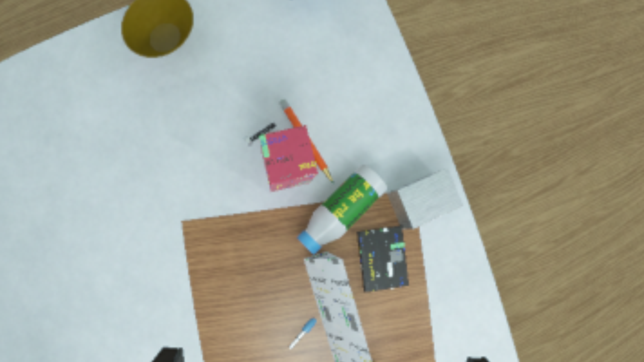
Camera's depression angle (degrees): 82
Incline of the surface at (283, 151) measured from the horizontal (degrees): 0
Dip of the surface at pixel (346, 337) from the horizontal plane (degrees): 76
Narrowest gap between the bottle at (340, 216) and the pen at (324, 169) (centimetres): 1
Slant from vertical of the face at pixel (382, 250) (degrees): 90
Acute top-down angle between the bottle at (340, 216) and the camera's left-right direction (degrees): 45
